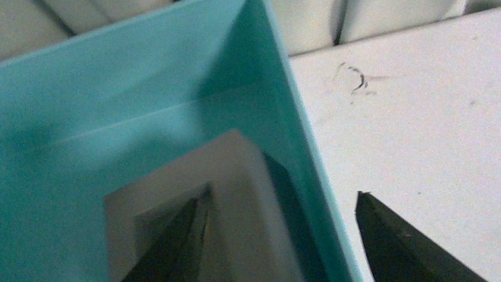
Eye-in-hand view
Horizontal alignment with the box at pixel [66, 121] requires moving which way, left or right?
left
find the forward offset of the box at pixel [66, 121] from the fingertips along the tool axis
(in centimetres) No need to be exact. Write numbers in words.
nineteen centimetres
